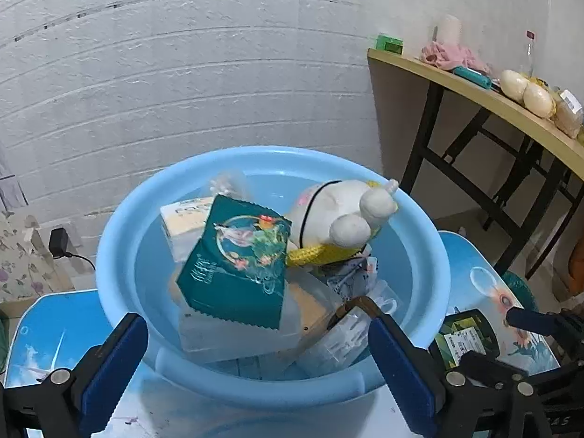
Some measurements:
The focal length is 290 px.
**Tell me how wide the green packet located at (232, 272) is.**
49 millimetres

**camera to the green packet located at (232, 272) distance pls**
143 millimetres

